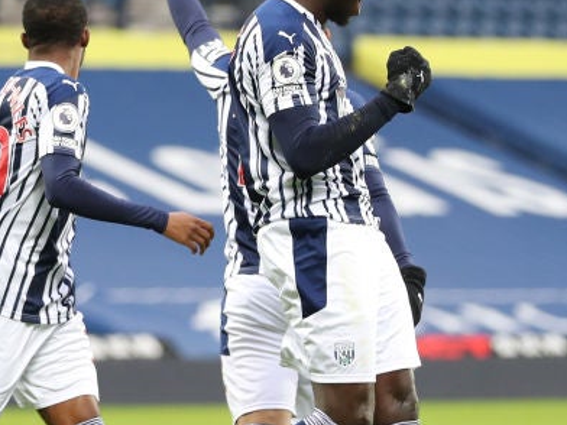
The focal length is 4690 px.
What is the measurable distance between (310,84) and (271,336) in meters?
1.46

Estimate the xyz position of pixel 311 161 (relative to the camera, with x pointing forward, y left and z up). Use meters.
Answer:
(13.80, -0.08, 0.15)

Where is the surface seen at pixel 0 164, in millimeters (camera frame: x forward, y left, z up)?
(14955, 900, 154)

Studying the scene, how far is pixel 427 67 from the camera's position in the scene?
45.5 feet

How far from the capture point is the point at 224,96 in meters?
15.1

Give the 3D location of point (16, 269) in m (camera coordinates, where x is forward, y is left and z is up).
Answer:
(14.94, 0.85, -0.18)

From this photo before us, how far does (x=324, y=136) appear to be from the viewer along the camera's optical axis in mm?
13768

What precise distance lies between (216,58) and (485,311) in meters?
31.1

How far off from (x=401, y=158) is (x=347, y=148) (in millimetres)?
39248

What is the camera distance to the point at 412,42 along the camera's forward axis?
5583cm

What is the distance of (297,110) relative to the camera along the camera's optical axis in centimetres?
1396

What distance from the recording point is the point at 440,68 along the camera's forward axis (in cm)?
5632

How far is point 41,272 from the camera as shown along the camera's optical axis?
49.3ft

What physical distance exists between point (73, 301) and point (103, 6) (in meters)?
39.7

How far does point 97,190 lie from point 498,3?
150 feet

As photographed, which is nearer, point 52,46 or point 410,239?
point 52,46

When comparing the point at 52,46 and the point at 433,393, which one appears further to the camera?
the point at 433,393

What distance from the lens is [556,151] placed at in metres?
55.1

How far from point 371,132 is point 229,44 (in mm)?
41767

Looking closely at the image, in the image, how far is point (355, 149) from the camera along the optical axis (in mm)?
13781

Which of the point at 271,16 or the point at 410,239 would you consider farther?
the point at 410,239
